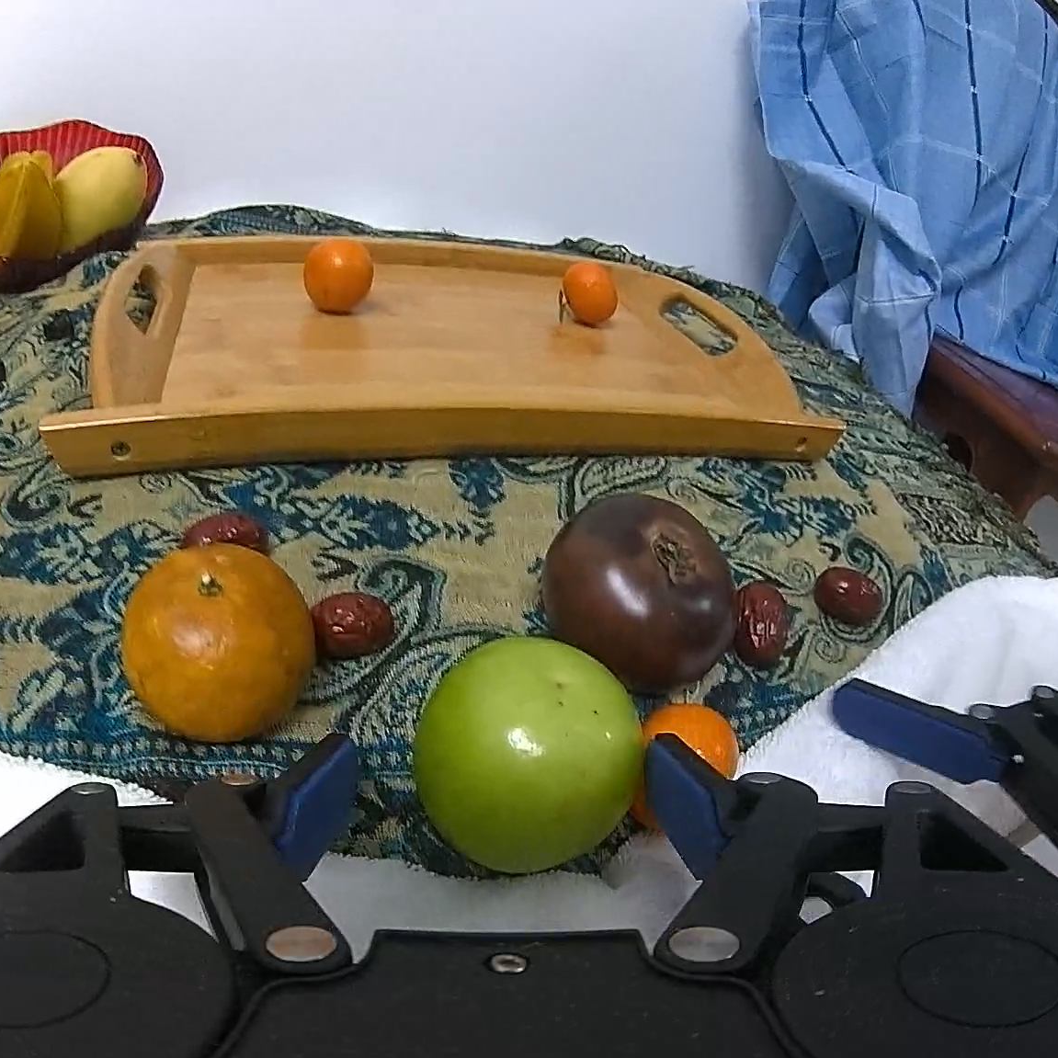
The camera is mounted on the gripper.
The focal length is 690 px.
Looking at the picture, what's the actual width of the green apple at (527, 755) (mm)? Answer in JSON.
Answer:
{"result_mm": 51}
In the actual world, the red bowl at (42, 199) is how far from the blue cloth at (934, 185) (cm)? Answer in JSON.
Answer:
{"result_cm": 94.7}
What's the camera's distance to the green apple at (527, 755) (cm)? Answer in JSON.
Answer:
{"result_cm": 13.6}
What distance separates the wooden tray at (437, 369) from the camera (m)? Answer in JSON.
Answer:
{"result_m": 0.328}
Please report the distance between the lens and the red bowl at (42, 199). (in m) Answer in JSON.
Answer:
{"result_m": 0.351}
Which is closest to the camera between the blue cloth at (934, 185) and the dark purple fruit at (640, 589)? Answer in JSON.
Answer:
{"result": "dark purple fruit"}
